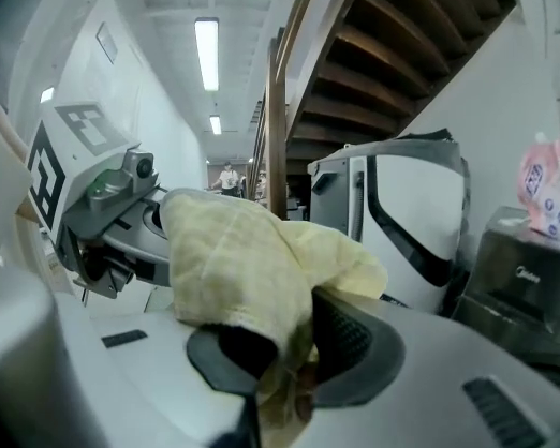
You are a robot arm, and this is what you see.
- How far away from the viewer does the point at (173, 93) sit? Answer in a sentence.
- The depth at the point at (173, 93) is 1.78 m.
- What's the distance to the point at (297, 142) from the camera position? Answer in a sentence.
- The point at (297, 142) is at a depth of 1.41 m.
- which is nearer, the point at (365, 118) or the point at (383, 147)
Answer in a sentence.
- The nearer to the camera, of the point at (365, 118) and the point at (383, 147), is the point at (383, 147).
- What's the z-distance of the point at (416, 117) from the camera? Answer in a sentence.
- The camera sees the point at (416, 117) at a depth of 1.06 m.
